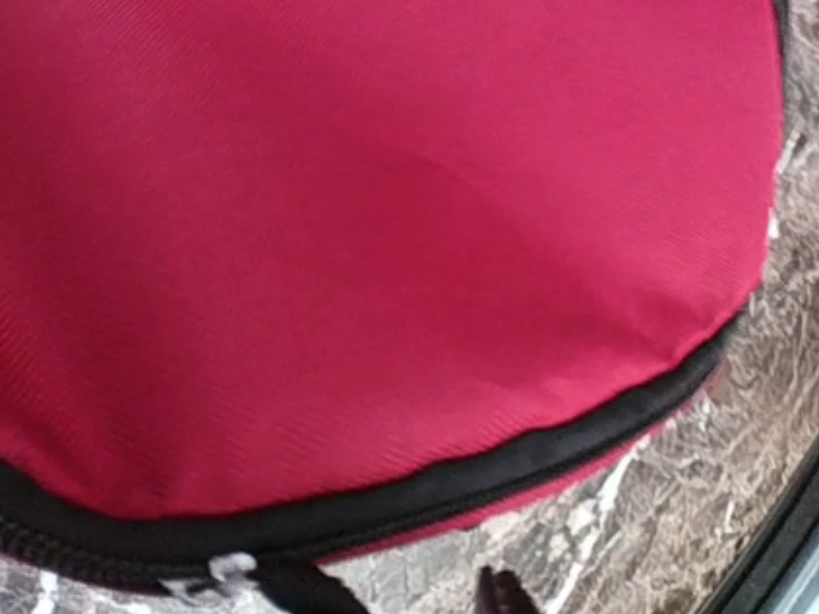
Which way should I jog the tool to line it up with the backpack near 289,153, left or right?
I'm going with left.
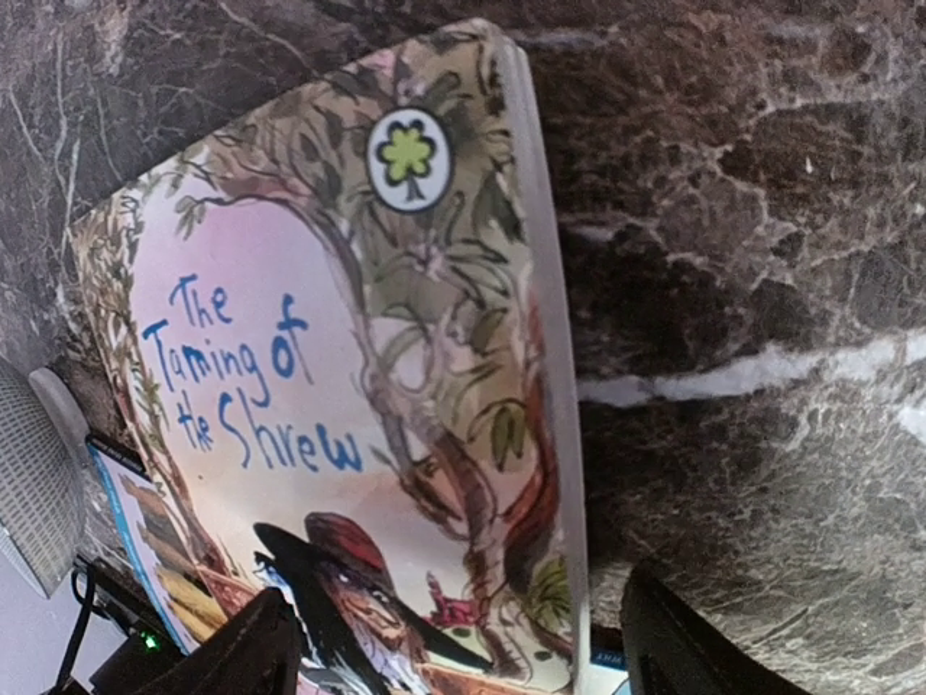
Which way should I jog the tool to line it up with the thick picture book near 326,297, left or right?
I'm going with left.
